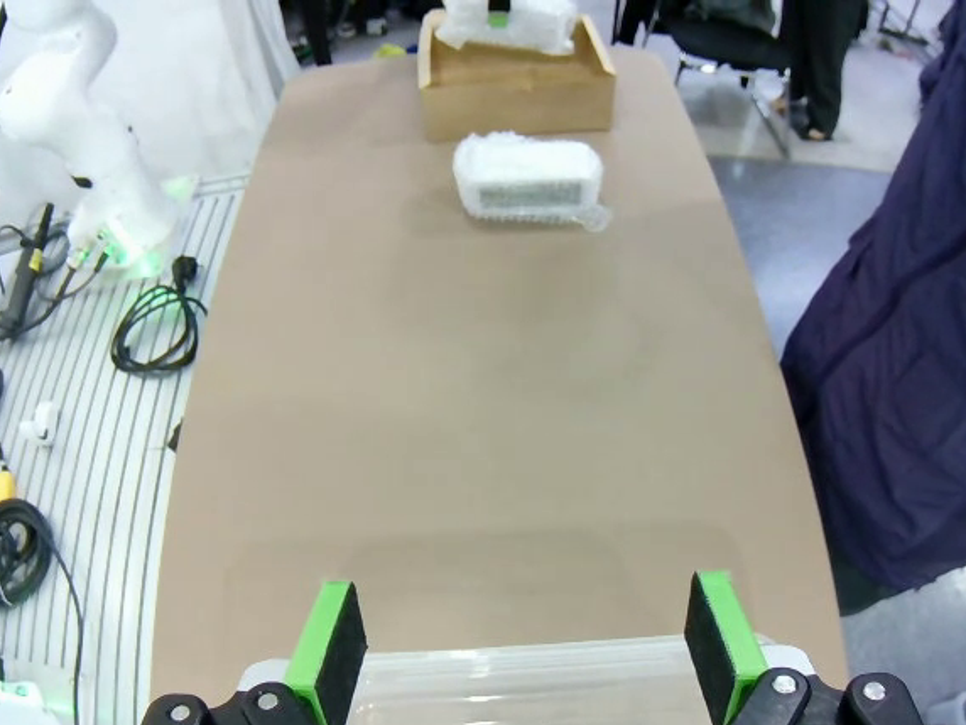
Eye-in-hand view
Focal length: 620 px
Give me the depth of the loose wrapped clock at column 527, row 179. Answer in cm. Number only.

60.1

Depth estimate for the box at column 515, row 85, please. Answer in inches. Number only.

26.5

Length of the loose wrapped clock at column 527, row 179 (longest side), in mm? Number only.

155

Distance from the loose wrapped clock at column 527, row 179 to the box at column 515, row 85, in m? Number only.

0.176

